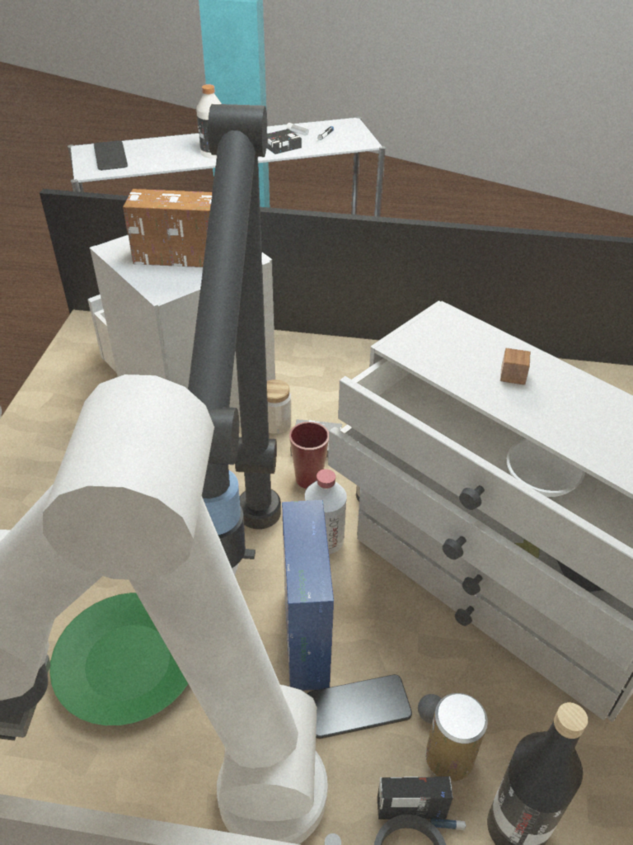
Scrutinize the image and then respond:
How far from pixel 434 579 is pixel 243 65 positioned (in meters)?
2.161

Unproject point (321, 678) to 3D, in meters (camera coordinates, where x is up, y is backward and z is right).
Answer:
(-0.367, -1.101, 0.008)

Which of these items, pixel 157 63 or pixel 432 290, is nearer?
pixel 432 290

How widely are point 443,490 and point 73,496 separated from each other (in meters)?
0.647

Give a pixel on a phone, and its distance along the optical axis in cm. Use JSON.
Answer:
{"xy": [360, 705], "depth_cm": 109.7}

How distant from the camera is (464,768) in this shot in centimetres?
100.2

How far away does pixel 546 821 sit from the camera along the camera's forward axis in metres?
0.875

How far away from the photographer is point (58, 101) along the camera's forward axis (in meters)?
4.784

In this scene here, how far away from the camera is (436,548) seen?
1.163 m

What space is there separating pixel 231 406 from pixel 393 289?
44.8cm

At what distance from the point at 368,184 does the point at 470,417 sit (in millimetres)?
3186

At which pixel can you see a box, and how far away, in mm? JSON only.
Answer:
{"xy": [167, 227], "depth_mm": 1271}

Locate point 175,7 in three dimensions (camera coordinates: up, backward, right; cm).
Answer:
(235.8, -437.2, -80.5)

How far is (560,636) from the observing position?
1058mm

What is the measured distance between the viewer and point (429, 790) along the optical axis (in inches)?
37.59

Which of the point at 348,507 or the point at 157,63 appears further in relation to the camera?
the point at 157,63

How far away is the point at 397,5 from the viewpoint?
12.298 ft

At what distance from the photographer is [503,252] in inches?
60.99

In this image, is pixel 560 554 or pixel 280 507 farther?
pixel 280 507
